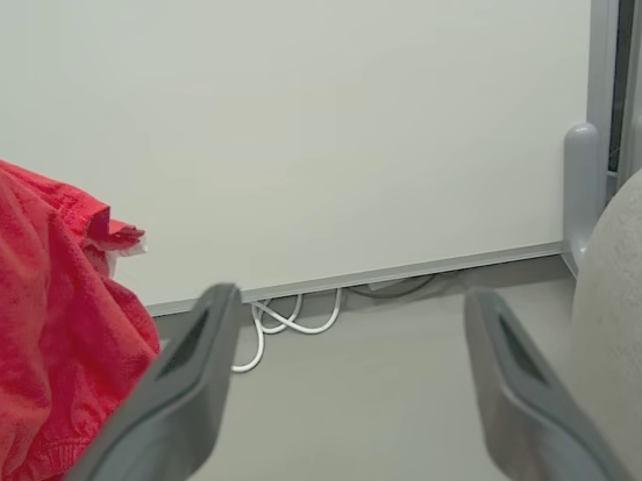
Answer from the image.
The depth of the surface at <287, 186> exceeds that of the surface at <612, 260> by 34.9 centimetres.
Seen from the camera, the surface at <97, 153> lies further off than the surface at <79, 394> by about 45.2 centimetres.
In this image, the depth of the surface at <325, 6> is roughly 60.1 centimetres.
